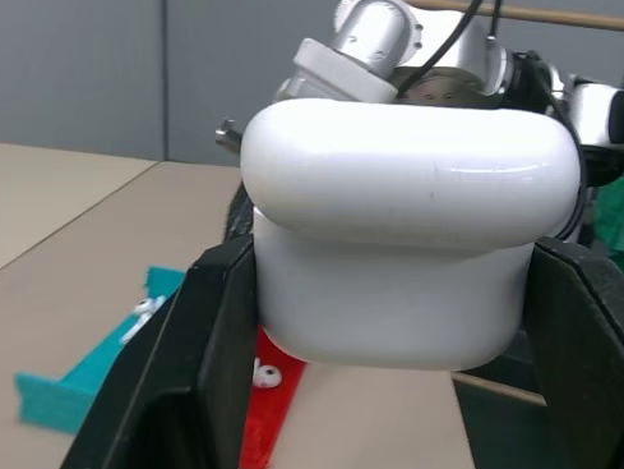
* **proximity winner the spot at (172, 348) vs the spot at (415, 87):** the spot at (172, 348)
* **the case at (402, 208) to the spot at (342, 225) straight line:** 0.010 m
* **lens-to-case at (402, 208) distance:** 0.073 m
